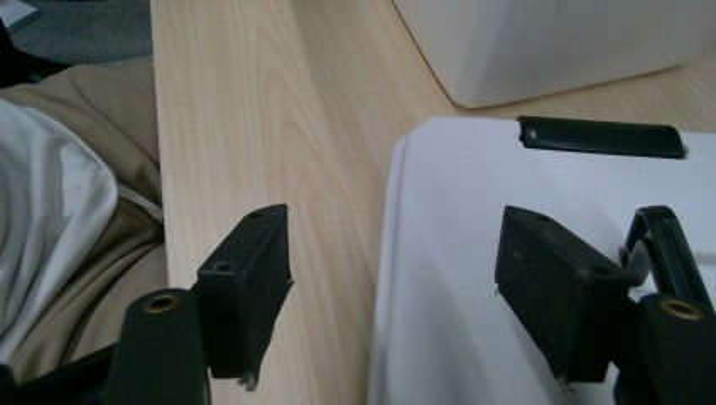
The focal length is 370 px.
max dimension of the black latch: 6.8 cm.
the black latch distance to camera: 15.8 cm.
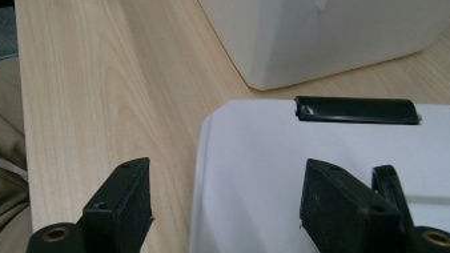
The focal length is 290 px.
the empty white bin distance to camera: 17.8 cm.
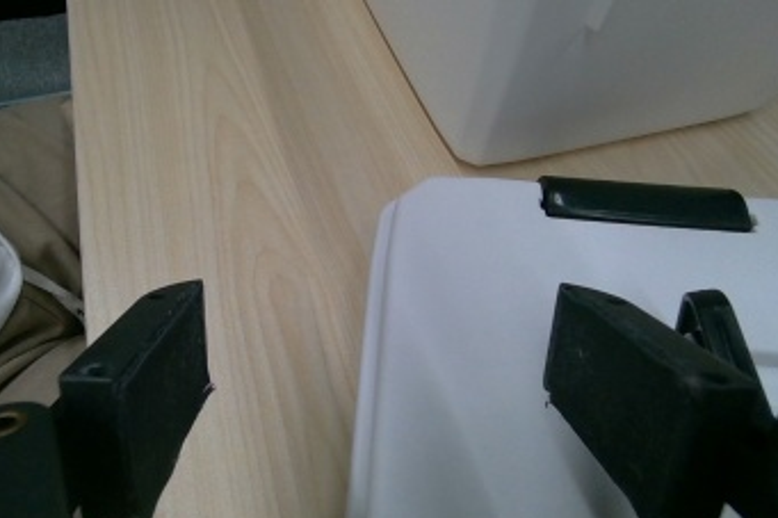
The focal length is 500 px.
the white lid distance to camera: 14.0 cm.
